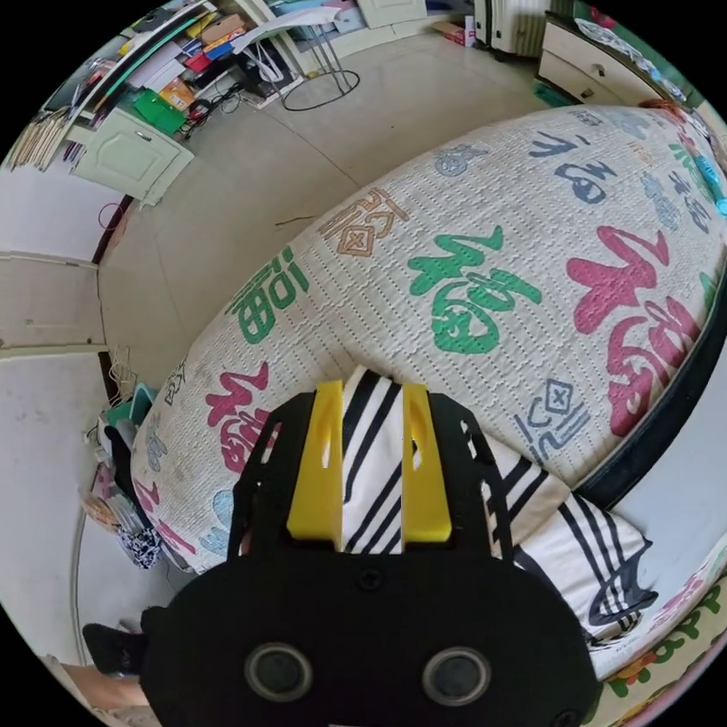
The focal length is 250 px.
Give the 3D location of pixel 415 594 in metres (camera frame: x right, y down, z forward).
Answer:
(0.011, 0.048, 0.036)

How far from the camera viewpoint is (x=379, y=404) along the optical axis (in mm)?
192

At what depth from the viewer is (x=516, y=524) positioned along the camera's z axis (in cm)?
15.7

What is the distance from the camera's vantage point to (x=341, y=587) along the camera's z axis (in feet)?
0.126

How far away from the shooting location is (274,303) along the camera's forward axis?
0.707 feet

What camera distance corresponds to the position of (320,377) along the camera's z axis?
0.211 metres

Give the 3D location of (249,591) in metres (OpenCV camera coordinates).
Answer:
(-0.026, 0.049, 0.036)

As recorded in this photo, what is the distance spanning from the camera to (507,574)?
37 millimetres

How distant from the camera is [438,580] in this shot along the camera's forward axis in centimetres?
3.9

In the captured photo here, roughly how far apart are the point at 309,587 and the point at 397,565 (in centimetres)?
2.0

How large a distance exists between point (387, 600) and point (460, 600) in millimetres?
16

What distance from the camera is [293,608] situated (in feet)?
0.110

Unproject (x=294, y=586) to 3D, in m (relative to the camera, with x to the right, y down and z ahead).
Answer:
(-0.016, 0.047, 0.038)

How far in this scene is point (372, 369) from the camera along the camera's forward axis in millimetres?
204
